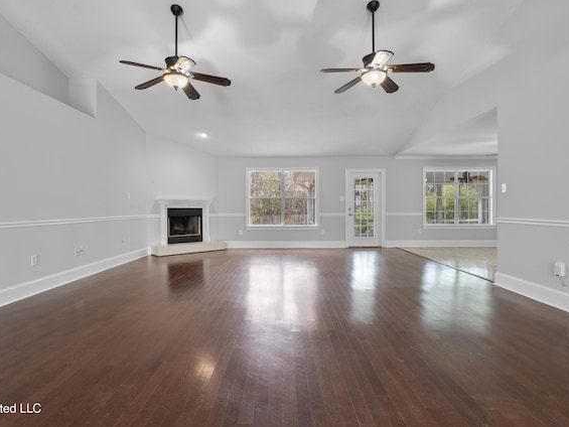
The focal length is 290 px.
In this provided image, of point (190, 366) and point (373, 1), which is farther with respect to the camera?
point (373, 1)

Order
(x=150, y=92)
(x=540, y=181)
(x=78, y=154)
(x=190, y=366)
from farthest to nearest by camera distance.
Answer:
(x=150, y=92) → (x=78, y=154) → (x=540, y=181) → (x=190, y=366)

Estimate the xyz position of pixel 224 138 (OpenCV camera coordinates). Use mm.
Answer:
(-1409, -1734, 6729)

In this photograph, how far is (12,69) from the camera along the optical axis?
3.71 m

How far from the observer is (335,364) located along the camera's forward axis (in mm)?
1986

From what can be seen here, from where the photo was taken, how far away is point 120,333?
243 centimetres

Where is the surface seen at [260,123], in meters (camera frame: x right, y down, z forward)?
(-0.51, -1.87, 6.08)

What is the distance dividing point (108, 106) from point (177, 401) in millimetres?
5209

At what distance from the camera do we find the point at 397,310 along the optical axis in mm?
3042

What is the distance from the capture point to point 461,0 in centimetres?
359

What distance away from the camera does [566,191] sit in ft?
10.2

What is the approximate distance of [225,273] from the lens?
471 centimetres

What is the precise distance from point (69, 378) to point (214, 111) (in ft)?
16.1

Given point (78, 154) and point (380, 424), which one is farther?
point (78, 154)

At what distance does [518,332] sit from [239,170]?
21.6ft

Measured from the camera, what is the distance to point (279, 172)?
26.1 feet

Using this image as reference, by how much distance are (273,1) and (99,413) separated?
4175mm

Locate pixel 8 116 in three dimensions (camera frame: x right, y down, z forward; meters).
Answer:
(-3.11, -1.09, 3.19)

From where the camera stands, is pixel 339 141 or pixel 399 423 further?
pixel 339 141

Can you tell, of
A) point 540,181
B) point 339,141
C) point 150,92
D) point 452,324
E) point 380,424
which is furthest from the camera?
point 339,141

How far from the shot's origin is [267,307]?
10.1 feet

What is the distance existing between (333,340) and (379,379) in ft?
1.78

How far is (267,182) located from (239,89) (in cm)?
325
